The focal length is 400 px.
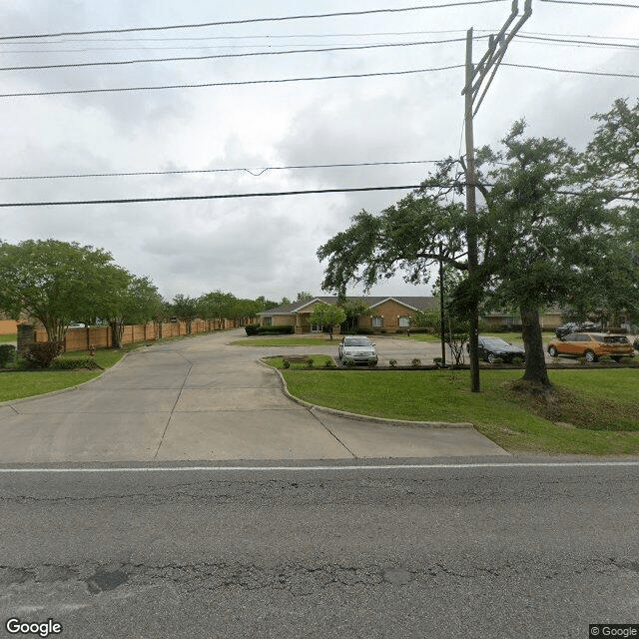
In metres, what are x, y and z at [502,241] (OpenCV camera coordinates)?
(4.66, -1.99, 10.17)

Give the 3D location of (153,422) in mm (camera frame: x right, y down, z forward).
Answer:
(-3624, 2252, 8711)

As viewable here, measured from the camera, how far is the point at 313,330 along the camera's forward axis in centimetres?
5222

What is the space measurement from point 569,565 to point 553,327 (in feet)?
206

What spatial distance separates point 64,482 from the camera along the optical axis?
538 centimetres

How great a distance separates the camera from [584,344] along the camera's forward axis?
21203 mm

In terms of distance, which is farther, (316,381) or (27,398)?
(316,381)

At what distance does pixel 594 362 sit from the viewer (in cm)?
2061

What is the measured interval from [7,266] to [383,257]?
58.0ft

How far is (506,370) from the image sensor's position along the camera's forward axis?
17531 millimetres

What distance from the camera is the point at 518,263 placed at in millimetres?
9945

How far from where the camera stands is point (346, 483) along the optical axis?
17.6ft

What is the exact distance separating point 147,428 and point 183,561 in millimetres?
5367

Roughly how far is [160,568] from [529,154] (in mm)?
12907

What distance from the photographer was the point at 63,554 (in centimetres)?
355

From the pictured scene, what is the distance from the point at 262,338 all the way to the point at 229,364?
2144cm

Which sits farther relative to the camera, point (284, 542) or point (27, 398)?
point (27, 398)

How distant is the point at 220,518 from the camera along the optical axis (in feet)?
14.1

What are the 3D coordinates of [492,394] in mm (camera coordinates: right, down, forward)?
(5330, 2320, 12297)

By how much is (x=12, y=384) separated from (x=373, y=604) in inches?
594

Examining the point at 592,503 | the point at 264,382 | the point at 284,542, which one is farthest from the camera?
the point at 264,382

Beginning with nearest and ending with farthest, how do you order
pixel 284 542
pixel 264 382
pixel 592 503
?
pixel 284 542 < pixel 592 503 < pixel 264 382

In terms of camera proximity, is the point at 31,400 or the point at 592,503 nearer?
the point at 592,503
